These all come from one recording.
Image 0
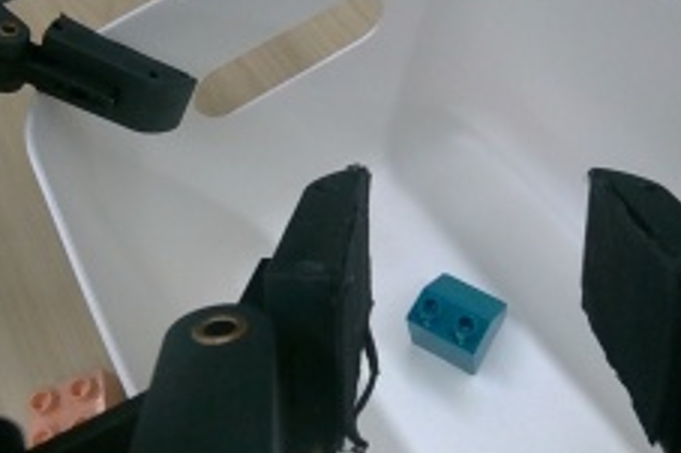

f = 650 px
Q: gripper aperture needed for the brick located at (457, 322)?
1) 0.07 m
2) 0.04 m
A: 2) 0.04 m
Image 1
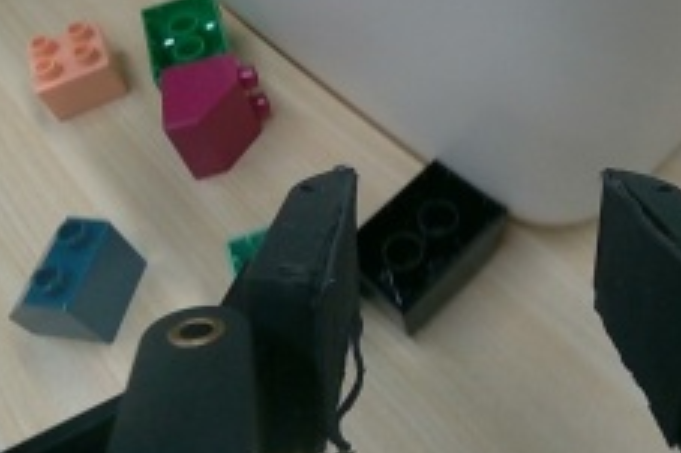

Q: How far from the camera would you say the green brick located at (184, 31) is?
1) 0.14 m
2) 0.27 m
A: 2) 0.27 m
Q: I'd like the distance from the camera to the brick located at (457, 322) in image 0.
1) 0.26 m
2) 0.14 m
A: 1) 0.26 m
